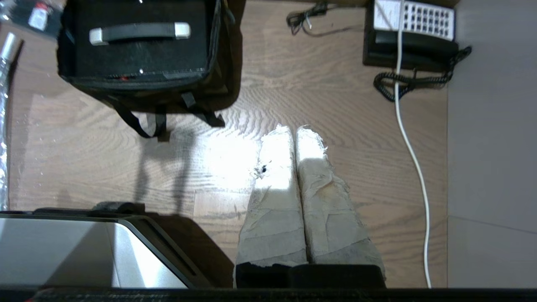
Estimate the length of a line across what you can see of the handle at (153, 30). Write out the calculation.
True size ≈ 20.3 cm
Edges: (88, 36), (190, 28)
Size in the image = √((190 − 88)² + (36 − 28)²) = 102 px
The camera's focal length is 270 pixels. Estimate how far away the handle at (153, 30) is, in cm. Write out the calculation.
Distance from the camera = focal length × true size / size in the image = 270 × 20.3 / 102 = 53.7 cm
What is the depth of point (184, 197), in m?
0.660
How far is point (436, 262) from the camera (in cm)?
65.2
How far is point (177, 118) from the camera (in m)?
0.675
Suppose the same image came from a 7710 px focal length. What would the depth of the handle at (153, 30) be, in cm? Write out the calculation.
Distance from the camera = focal length × true size / size in the image = 7710 × 20.3 / 102 = 1534.4 cm
